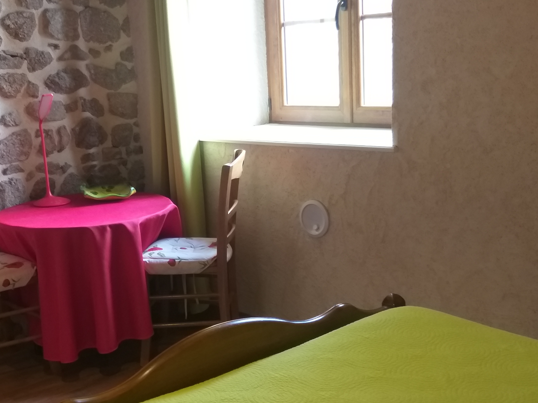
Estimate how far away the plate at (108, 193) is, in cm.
414.4
